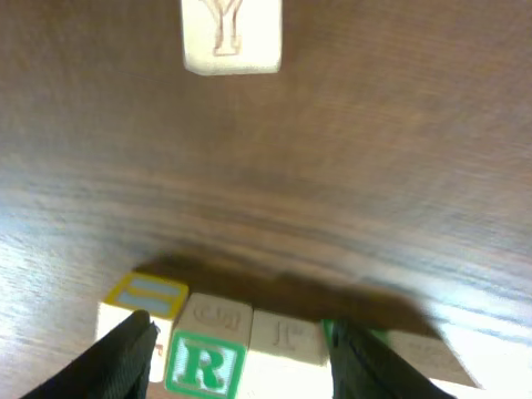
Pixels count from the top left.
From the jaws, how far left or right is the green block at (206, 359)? left 0.5 inches
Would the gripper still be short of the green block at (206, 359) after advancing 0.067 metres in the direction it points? no
